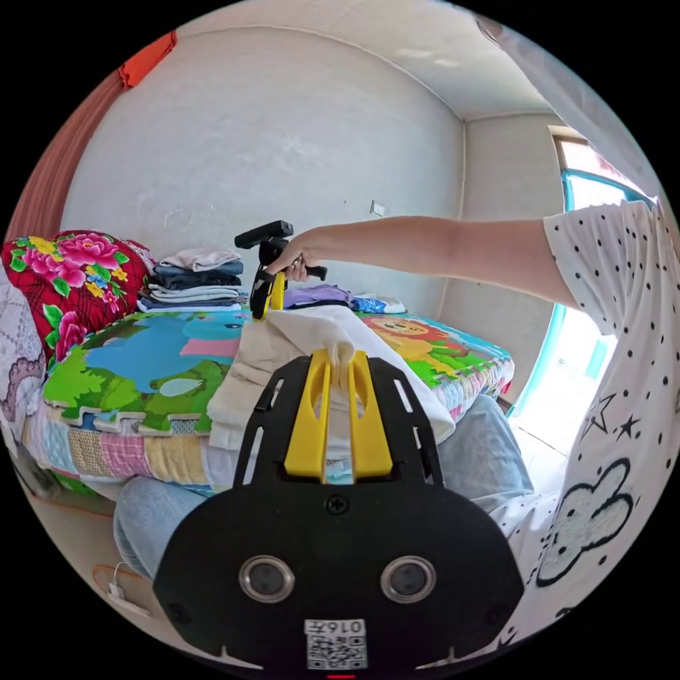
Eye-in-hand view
The distance between the lens and the spot at [373, 275] is 1716 mm.
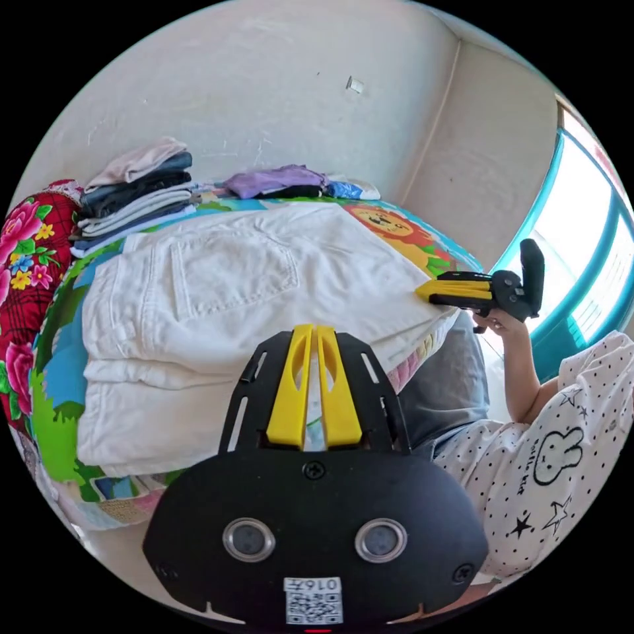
The distance between the lens and the spot at [190, 212] is 492 mm.
